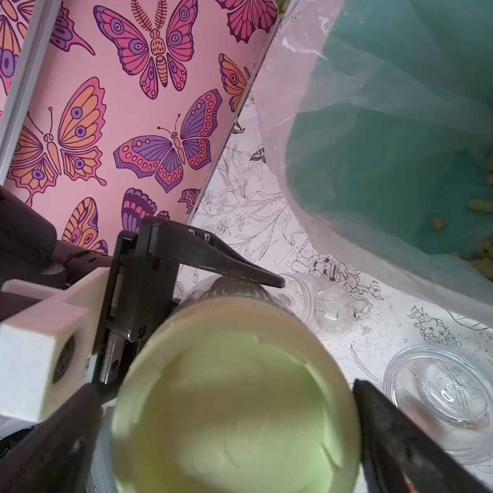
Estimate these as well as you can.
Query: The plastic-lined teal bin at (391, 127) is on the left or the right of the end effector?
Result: right
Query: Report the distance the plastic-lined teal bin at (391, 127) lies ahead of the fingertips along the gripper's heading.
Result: 16.3 cm
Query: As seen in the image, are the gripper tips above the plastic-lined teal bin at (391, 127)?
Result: no
